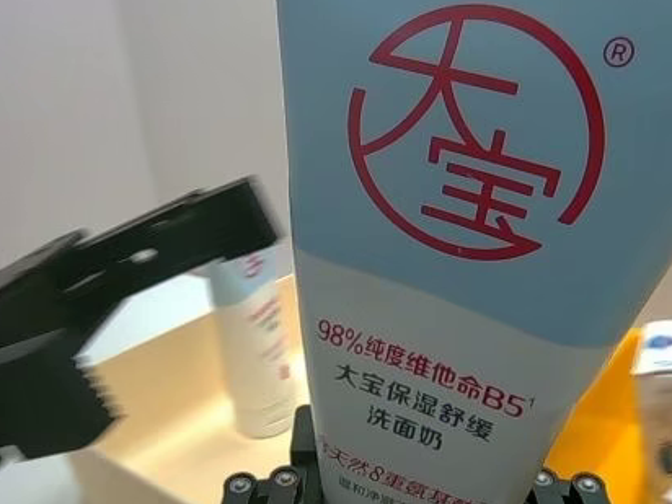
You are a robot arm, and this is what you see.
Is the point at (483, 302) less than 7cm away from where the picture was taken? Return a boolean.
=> false
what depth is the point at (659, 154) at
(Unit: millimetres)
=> About 85mm.
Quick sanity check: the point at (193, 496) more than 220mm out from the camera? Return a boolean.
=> true
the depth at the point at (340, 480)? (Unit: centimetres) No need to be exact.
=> Maybe 14cm.
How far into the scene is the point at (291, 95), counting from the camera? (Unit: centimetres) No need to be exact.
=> 11cm.
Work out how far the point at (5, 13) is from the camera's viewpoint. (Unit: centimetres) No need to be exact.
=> Roughly 70cm from the viewpoint.
